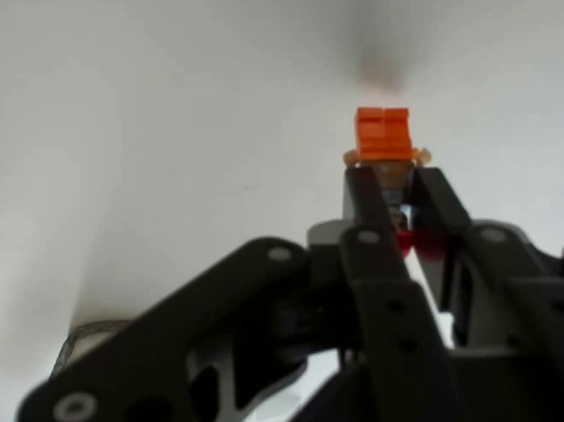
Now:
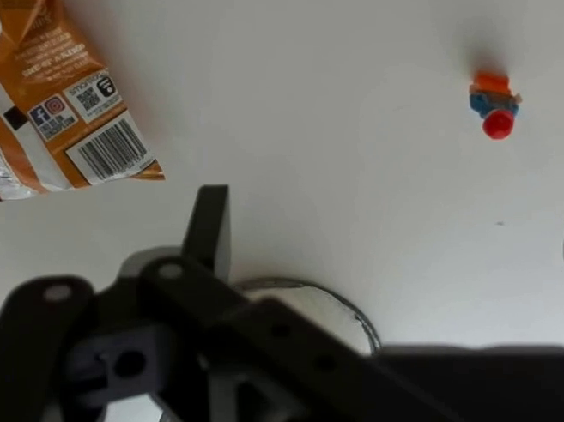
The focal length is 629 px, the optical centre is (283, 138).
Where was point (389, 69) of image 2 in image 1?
[217, 150]
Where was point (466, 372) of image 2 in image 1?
on the gripper
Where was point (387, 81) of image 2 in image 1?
[218, 162]
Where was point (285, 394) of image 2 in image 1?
on the gripper
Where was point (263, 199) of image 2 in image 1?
[95, 256]
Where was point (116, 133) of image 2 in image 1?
out of view
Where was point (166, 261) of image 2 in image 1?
on the gripper
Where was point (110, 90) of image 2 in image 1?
out of view
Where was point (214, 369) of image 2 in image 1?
on the gripper
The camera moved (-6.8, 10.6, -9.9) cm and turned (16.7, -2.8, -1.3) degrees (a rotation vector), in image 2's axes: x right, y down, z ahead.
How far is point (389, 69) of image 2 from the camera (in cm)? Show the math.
Same point in image 1: (217, 150)
Lens distortion: small
Without the rotation = (217, 150) rotated by (-16.7, 2.8, 1.3) degrees = (243, 338)
Disparity in y = 338 - 69 = 269 px
Pixels from centre = 338 - 138 = 200 px
Depth = (focal length * move down - pixels from centre * move ahead) / disparity = (629 * 10.6 - 200 * (-9.9)) / 269 = (6667.4 - (-1980)) / 269 = 8647.4 / 269 = 32.1 cm
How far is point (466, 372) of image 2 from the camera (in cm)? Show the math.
Same point in image 1: it moves with the camera, so can't triangulate
Depth ~ 9.2 cm
